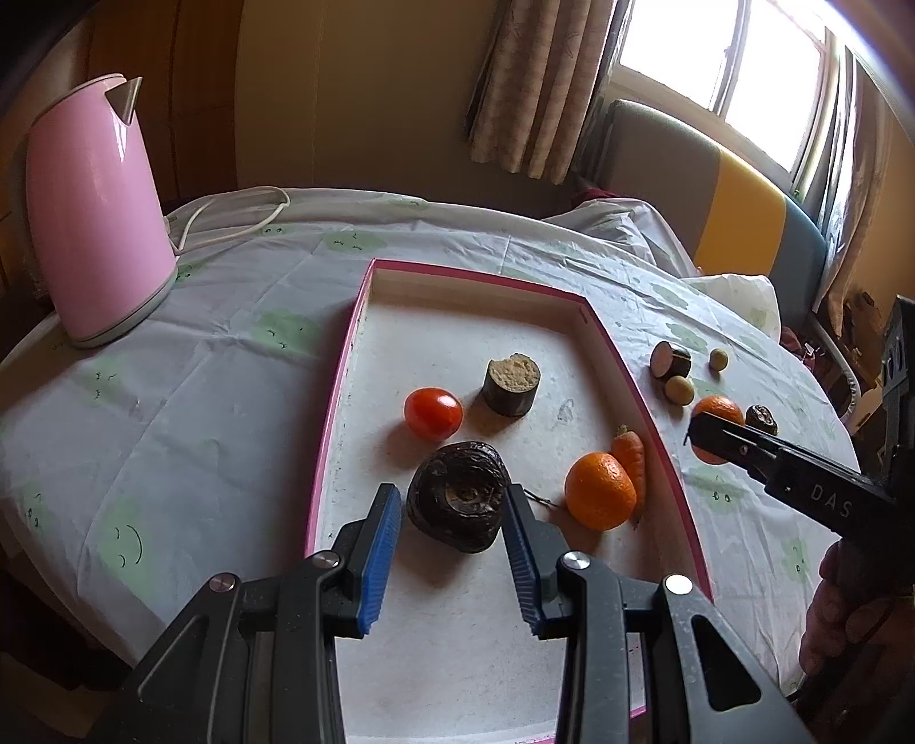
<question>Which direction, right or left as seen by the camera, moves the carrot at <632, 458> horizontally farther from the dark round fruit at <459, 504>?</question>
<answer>right</answer>
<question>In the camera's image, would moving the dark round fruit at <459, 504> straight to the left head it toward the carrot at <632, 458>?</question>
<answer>no</answer>
